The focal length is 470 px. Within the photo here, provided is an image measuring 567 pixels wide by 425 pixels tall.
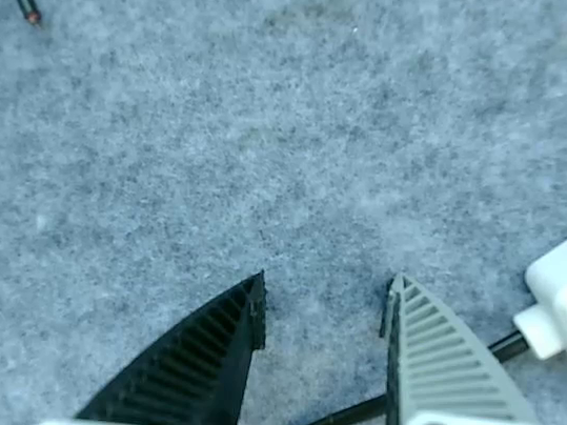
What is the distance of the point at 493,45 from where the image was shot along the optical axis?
0.10 m

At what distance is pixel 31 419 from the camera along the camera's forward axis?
0.14 metres

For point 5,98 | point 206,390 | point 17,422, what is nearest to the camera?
point 206,390

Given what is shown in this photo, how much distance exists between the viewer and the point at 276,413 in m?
0.13

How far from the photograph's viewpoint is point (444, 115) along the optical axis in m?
0.11

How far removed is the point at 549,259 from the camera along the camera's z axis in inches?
4.31

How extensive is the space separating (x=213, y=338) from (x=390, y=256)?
0.153 feet

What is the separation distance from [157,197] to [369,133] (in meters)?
0.05

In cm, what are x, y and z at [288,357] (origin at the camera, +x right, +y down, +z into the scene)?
(0.1, 3.8, 12.5)

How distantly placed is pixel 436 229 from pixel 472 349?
3.1 centimetres

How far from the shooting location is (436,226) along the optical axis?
11.3 centimetres

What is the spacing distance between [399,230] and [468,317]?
1.13 inches

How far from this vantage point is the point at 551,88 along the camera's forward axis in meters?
0.10

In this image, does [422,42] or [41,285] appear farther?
[41,285]

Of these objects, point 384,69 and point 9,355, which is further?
point 9,355

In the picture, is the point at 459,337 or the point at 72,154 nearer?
the point at 459,337

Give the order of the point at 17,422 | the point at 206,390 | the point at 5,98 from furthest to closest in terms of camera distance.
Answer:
1. the point at 17,422
2. the point at 5,98
3. the point at 206,390

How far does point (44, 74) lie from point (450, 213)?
10.0cm

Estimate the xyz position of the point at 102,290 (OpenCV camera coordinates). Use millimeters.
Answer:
(-47, 21, 125)

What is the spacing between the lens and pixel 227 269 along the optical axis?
12.1 centimetres

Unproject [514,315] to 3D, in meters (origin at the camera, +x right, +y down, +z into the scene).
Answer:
(0.057, 0.025, 0.117)

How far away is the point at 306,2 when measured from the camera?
0.10 metres

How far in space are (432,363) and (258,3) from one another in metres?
0.08
